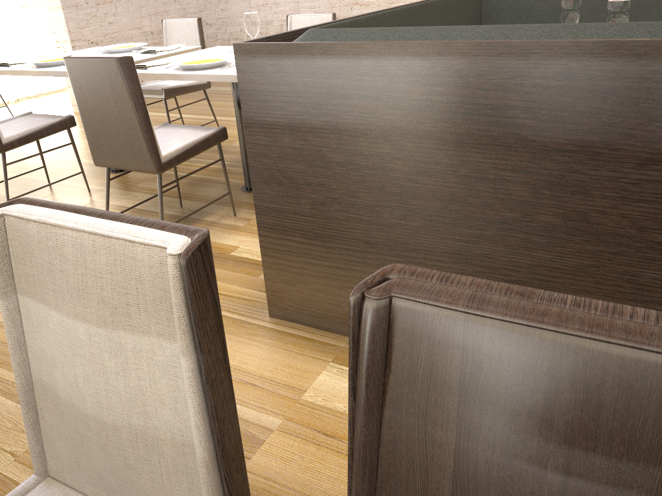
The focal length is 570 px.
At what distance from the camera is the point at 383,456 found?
1.86 ft

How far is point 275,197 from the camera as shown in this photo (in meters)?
1.89

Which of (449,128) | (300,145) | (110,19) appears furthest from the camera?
(110,19)

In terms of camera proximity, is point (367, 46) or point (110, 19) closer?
point (367, 46)

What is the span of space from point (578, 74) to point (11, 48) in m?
6.98

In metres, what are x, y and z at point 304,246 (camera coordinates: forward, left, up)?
(1.92, 0.09, -0.07)

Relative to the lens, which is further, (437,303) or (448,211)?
(448,211)

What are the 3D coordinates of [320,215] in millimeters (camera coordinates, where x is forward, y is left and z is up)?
(1833, 34, 28)

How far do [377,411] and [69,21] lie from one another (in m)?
6.02

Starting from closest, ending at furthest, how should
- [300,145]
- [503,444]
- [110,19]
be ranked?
[503,444]
[300,145]
[110,19]

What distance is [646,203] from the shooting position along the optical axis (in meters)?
1.36

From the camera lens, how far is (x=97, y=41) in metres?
5.85

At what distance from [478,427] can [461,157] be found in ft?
3.67

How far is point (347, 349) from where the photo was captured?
6.31 feet

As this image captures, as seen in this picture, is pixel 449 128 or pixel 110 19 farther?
pixel 110 19

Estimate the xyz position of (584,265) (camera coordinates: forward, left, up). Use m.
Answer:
(1.49, -0.66, -0.11)

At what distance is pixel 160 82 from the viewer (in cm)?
430

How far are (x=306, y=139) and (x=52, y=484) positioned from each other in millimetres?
1136

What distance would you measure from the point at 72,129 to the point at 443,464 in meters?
5.39

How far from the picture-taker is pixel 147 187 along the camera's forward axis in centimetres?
358

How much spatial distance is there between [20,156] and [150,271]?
4451 millimetres

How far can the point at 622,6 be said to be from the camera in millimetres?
2098

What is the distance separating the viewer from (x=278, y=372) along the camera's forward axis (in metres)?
1.83
